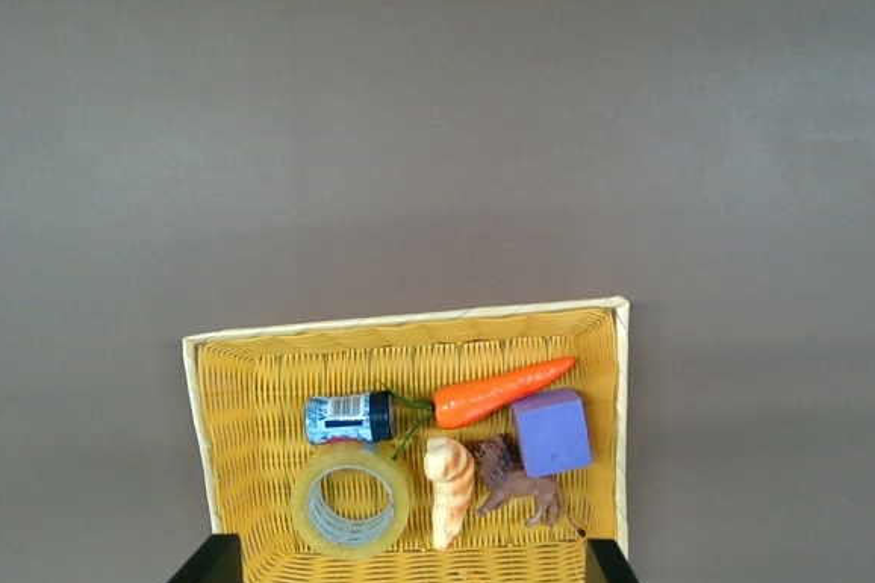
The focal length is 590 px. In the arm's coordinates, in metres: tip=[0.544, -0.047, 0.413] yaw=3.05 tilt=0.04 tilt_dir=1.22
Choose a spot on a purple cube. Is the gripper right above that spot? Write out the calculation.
Purple cube: at (550, 418)
Where the gripper would land: (446, 339)
Offset right in the picture ≈ 0.092 m
Offset up in the picture ≈ -0.067 m
Picture right, in the arm's axes = (cos(yaw), sin(yaw)) = (cos(3.05), sin(3.05)) = (-0.996, 0.091)
Picture up, in the arm's axes = (-sin(yaw), cos(yaw)) = (-0.091, -0.996)
Move = offset right · picture right + offset up · picture up = 0.092 · (-0.996, 0.091) + (-0.067) · (-0.091, -0.996) = (-0.086, 0.075) m
Goal = tip + move = (0.544, -0.047) + (-0.086, 0.075) = (0.458, 0.028) m
Distance to move = √((-0.086)² + 0.075²) = 0.114 m
Lined up (within 0.02 m)? 0.114 ≥ 0.02, so no
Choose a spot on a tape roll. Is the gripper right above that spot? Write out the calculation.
Tape roll: at (338, 536)
Where the gripper would land: (446, 339)
Offset right in the picture ≈ -0.105 m
Offset up in the picture ≈ -0.188 m
Picture right, in the arm's axes = (cos(yaw), sin(yaw)) = (cos(3.05), sin(3.05)) = (-0.996, 0.091)
Picture up, in the arm's axes = (-sin(yaw), cos(yaw)) = (-0.091, -0.996)
Move = offset right · picture right + offset up · picture up = -0.105 · (-0.996, 0.091) + (-0.188) · (-0.091, -0.996) = (0.122, 0.178) m
Goal = tip + move = (0.544, -0.047) + (0.122, 0.178) = (0.666, 0.131) m
Distance to move = √(0.122² + 0.178²) = 0.216 m
Lined up (within 0.02 m)? 0.216 ≥ 0.02, so no
